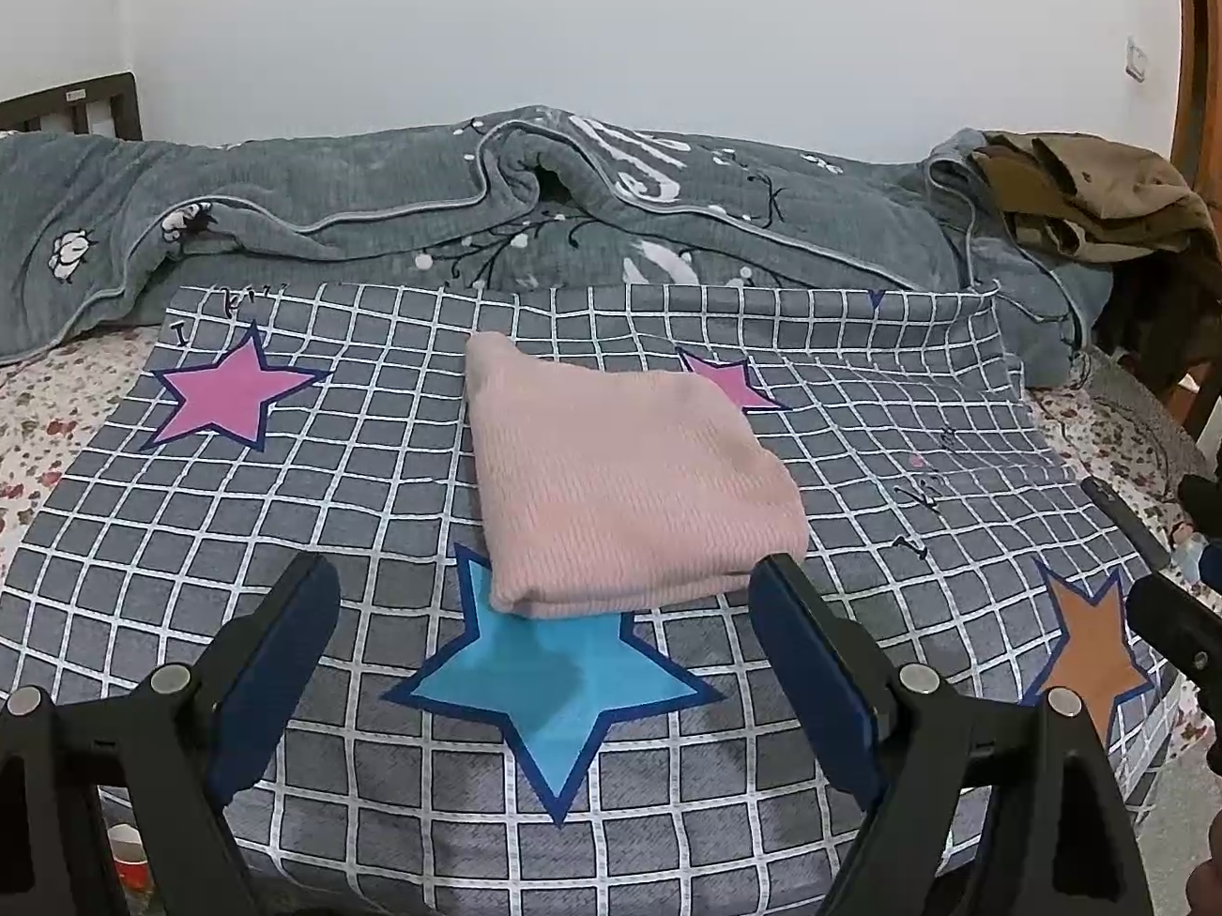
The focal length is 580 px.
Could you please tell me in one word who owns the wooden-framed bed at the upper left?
Unknown
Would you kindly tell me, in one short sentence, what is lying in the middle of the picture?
It is a folded pink ribbed piece of fabric, possibly a garment.
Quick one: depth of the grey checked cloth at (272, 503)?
14.4 inches.
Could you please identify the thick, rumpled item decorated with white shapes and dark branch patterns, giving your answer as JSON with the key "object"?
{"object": "quilt"}
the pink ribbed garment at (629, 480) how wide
7.3 inches.
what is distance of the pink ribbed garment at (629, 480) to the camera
13.3 inches.
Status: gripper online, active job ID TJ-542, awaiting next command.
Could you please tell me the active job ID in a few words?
It is TJ-542.
